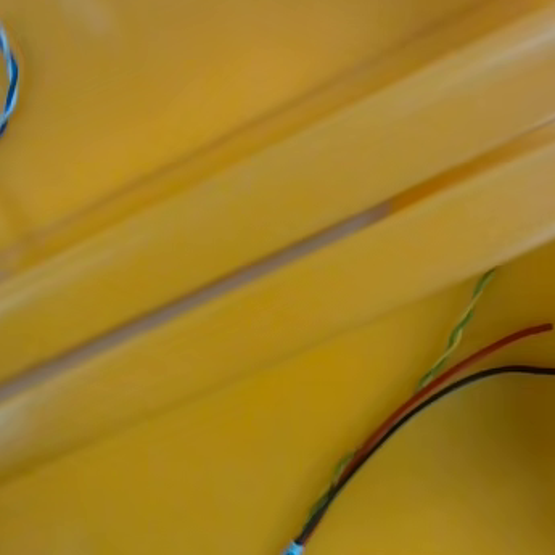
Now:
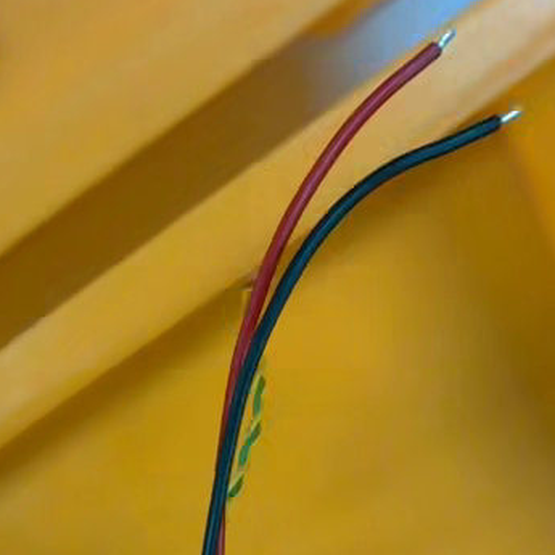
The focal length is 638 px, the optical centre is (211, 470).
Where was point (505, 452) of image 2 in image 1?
[484, 530]
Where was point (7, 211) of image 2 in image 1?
[28, 249]
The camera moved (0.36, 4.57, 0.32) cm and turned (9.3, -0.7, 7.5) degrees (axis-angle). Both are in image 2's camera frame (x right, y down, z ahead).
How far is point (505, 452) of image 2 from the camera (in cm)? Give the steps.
Same point in image 1: (484, 530)
Lens distortion: small
Corrected for the turn = (484, 530) rotated by (-9.3, 0.7, -7.5) degrees = (513, 599)
Shift in y = 599 - 452 = 147 px
Pixels from centre = 599 - 470 = 129 px
Depth = (focal length * move down - pixels from centre * move ahead) / shift = (638 * 4.57 - 129 * 0.32) / 147 = (2915.66 - 41.28) / 147 = 2874.38 / 147 = 19.6 cm
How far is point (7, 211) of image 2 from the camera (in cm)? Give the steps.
Same point in image 1: (28, 249)
Lens distortion: small
Corrected for the turn = (28, 249) rotated by (-9.3, 0.7, -7.5) degrees = (24, 384)
Shift in y = 384 - 211 = 173 px
Pixels from centre = 384 - 470 = -86 px
Depth = (focal length * move down - pixels from centre * move ahead) / shift = (638 * 4.57 - (-86) * 0.32) / 173 = (2915.66 - (-27.52)) / 173 = 2943.18 / 173 = 17.0 cm
